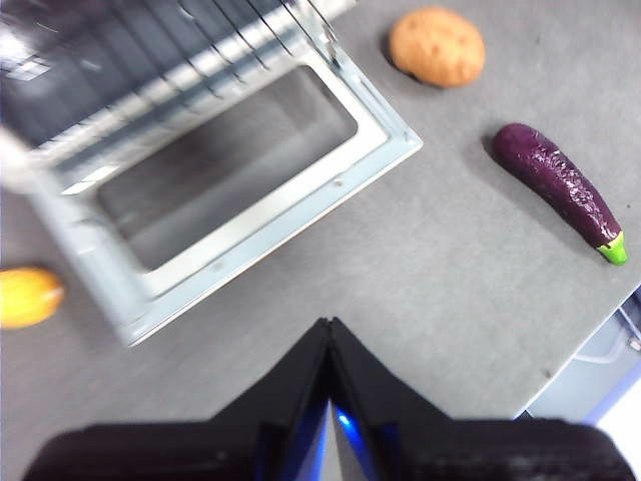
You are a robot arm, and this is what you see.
range to the yellow ridged vegetable at pixel 32,293 from gripper tips (inches) = 13.0
sideways and up-down gripper shift to the potato at pixel 437,45 (inches; count left and up as positive) = -3.9, 3.6
forward reach from the fingertips to the potato at pixel 437,45 (inches) = 13.8
